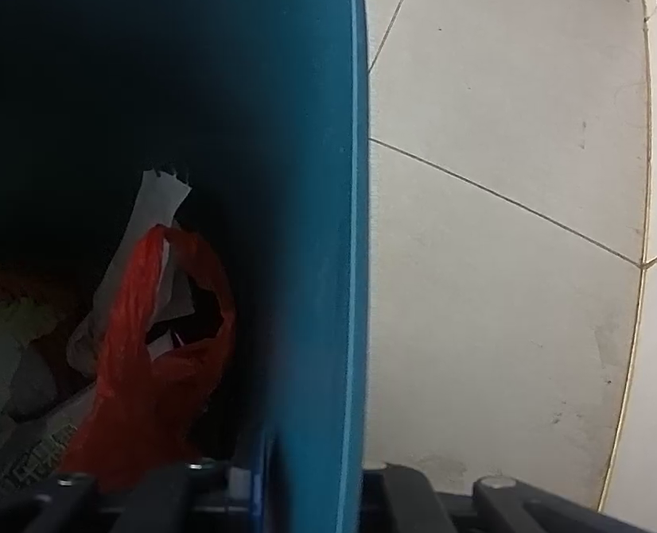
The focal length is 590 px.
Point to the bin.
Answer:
(347, 156)

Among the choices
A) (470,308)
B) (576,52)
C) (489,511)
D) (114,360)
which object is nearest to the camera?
(489,511)

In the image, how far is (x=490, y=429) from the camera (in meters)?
0.374

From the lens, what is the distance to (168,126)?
0.651 ft

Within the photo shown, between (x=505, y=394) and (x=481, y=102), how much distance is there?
0.251m

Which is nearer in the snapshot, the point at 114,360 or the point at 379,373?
the point at 114,360

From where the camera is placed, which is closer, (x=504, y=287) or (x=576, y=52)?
(x=504, y=287)

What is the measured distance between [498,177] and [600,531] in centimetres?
41.4

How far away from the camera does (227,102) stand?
17.5 centimetres

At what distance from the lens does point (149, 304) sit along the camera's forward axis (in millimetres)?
228

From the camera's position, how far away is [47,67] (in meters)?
0.177

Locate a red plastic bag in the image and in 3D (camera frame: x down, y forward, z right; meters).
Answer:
(149,362), at (0.039, 0.229, -0.073)

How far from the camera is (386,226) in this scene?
42.0 cm

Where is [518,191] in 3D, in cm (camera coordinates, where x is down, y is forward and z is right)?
(-6.2, 45.4, 15.3)

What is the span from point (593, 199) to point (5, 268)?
445mm

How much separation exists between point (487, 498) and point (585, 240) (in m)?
0.414

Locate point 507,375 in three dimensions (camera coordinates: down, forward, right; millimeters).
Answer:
(75, 392, 126)

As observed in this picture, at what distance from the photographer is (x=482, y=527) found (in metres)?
0.081

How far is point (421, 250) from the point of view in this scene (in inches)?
16.44
